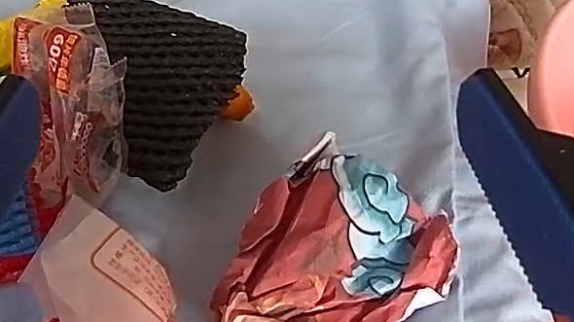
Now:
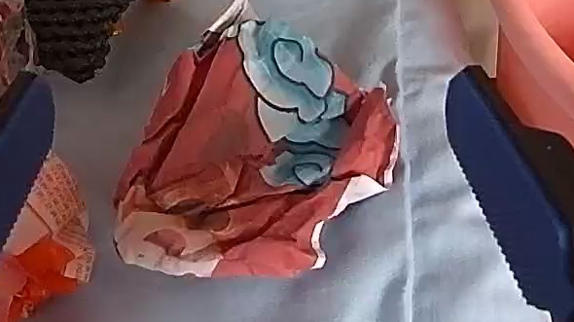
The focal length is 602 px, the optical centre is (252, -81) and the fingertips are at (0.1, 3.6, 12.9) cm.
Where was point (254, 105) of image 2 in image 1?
[347, 229]
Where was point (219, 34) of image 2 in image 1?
[311, 165]
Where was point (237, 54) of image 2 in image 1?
[332, 185]
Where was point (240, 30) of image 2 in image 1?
[333, 164]
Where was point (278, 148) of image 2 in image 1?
[357, 263]
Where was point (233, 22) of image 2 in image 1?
[324, 156]
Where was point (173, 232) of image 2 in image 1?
out of view
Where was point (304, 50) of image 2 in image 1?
[388, 183]
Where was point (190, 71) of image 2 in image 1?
[284, 195]
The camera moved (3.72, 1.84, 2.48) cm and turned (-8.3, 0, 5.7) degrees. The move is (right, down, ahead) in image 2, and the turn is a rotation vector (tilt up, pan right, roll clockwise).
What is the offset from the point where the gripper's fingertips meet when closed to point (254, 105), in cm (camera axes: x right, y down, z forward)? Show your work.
Same point in image 1: (347, 229)
Lens distortion: too large to triangulate
Depth ≈ 15.4 cm
Right of the camera ≈ 0.1 cm
Down from the camera ≈ 4.9 cm
From the fingertips = (right, down, depth) - fingertips = (0.1, 4.9, 15.4) - (0.1, 3.6, 12.9) = (0.0, 1.3, 2.5) cm
Between the fingers? no
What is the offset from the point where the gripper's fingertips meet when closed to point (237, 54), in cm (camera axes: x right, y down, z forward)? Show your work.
Same point in image 1: (332, 185)
Lens distortion: too large to triangulate
Depth ≈ 16.3 cm
Right of the camera = (x - centre x) × depth / focal length = (237 - 252) × 16.3 / 602 = -0.4 cm
Down from the camera = (y - centre y) × depth / focal length = (54 - (-81)) × 16.3 / 602 = 3.7 cm
From the fingertips = (right, down, depth) - fingertips = (-0.4, 3.7, 16.3) - (0.1, 3.6, 12.9) = (-0.5, 0.1, 3.4) cm
Between the fingers? no
